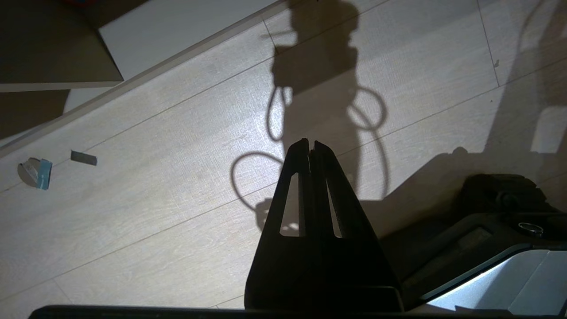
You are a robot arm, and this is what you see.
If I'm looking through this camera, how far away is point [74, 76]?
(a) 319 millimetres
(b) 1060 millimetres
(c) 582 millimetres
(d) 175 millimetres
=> a
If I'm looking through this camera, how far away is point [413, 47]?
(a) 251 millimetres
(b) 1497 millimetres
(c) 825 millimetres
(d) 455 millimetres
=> d
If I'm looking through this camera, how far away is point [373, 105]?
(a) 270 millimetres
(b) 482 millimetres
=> b
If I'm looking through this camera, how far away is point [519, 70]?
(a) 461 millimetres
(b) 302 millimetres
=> a
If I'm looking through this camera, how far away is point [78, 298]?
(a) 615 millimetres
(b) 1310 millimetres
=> a
